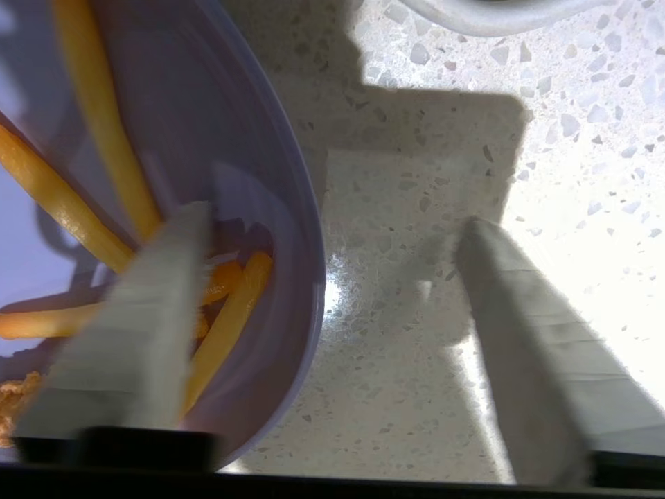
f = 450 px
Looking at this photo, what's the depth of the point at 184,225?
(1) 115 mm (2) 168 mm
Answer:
1
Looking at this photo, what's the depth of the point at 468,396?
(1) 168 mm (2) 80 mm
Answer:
1
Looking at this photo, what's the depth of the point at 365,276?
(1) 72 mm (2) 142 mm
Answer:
2
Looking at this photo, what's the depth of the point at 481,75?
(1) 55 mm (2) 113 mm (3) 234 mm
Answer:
2
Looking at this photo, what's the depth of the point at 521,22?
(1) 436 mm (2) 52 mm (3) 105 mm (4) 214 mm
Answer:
3
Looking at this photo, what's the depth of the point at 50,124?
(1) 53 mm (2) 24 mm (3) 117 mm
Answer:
3
